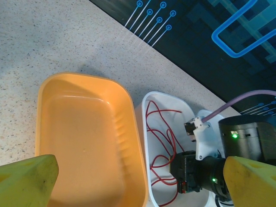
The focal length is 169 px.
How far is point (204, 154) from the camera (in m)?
0.287
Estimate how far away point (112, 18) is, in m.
0.522
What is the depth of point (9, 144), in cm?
25.0
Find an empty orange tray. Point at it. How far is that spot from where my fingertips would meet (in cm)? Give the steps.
Where the fingertips would meet: pixel (140, 165), depth ~ 9.3 cm
Empty orange tray: pixel (86, 138), depth ~ 31.5 cm
Forward = object depth - fingertip depth = 31.5 - 9.3 = 22.2 cm
Right of the fingertips ~ -9.8 cm
Down from the fingertips ~ 3.1 cm
Total distance = sqrt(forward**2 + right**2 + down**2) = sqrt(22.2**2 + (-9.8)**2 + 3.1**2) = 24.5 cm
